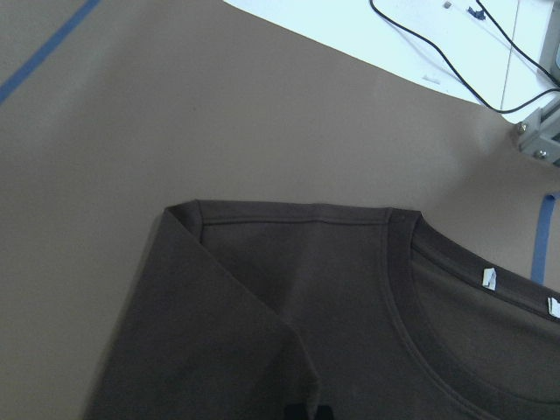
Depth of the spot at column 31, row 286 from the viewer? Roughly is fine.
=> 9 in
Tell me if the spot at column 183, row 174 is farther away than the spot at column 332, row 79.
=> no
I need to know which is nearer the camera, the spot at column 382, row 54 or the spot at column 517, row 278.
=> the spot at column 517, row 278
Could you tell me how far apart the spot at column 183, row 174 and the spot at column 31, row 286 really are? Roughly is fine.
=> 4 in
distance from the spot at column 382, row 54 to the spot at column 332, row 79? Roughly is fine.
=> 8 in
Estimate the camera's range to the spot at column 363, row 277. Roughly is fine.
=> 11 in
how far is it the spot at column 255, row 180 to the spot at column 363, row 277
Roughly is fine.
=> 4 in
